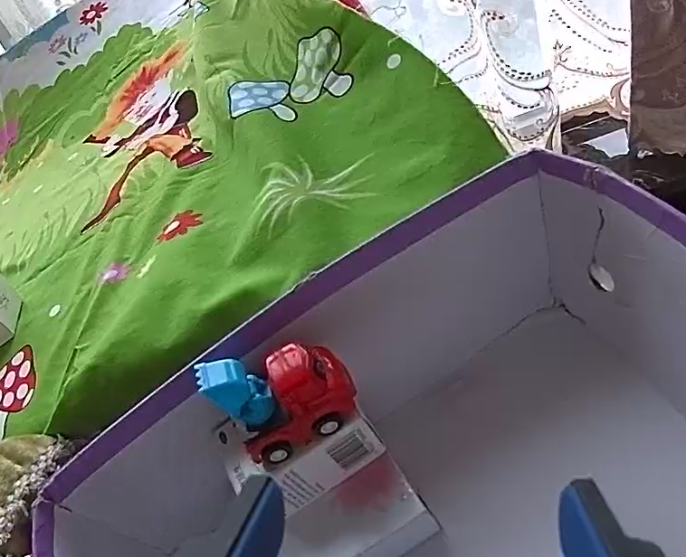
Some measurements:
Depth-wise, the point at x=590, y=380 or the point at x=318, y=412: which comes first? the point at x=318, y=412
need distance the point at x=590, y=380 to the point at x=50, y=508
A rough figure will do. Write numbers in words. twenty-nine centimetres
Which of the point at x=348, y=44 and the point at x=646, y=552 is at the greater distance from the camera? the point at x=348, y=44
If I'm looking through this camera, how far away is the point at x=538, y=542? A rough figure will do. Write numbers in words. twenty-three centimetres
How far is the point at x=50, y=508 from where the picture was taken? A rough figure will do. Write numbers in words. twenty-two centimetres
does the point at x=627, y=414 exceed 50 centimetres in distance from the camera nope
